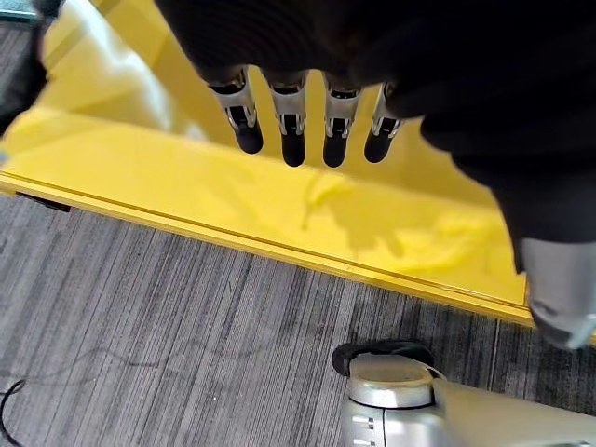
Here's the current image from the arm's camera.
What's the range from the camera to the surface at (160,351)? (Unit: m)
Maybe 0.604 m.
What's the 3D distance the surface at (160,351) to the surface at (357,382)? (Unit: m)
That's roughly 0.489 m.
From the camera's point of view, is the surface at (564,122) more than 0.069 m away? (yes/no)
No
